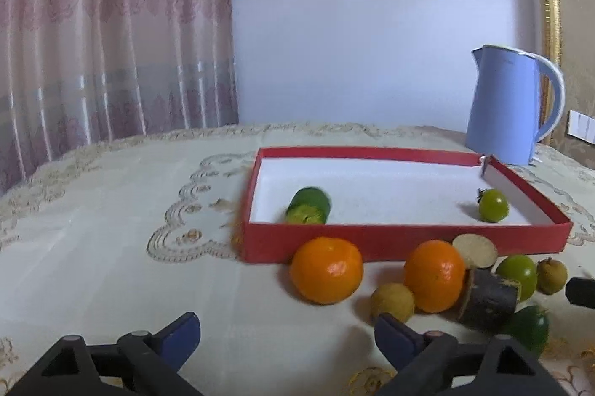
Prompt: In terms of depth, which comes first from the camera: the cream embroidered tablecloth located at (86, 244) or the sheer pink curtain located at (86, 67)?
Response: The cream embroidered tablecloth

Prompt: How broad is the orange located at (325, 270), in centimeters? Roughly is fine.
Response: 5 centimeters

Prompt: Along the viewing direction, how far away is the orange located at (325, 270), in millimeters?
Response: 181 millimeters

